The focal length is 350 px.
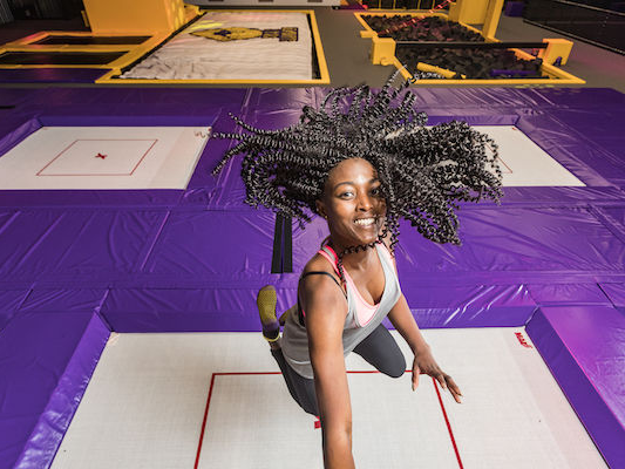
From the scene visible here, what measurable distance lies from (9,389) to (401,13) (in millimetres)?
11330

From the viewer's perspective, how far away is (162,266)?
6.74 feet

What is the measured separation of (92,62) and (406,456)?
257 inches

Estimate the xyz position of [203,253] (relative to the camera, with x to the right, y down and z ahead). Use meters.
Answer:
(-0.67, 0.12, 2.15)

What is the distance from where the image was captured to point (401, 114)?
1.15 metres

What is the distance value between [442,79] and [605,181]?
266 centimetres

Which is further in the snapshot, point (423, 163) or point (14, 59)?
point (14, 59)

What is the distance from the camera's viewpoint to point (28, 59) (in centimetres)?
552

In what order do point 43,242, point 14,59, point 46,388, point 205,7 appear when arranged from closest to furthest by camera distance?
point 46,388 → point 43,242 → point 14,59 → point 205,7

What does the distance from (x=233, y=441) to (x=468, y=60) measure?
6.09m

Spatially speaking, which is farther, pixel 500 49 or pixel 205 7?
pixel 205 7

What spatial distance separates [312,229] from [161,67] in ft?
13.5

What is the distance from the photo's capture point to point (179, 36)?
681cm

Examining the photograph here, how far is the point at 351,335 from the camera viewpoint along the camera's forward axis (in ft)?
3.66

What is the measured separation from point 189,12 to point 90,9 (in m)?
2.59

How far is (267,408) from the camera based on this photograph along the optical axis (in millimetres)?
1599

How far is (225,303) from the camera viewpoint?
1888mm

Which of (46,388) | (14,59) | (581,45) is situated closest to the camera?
(46,388)

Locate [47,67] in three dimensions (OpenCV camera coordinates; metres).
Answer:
(-3.79, -2.39, 5.00)

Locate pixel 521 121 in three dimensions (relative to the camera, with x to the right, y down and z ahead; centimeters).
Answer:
(227, -123, 384)

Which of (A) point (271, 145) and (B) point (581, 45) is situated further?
(B) point (581, 45)

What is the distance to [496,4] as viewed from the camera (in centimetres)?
689

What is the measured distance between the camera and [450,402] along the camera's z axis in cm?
165
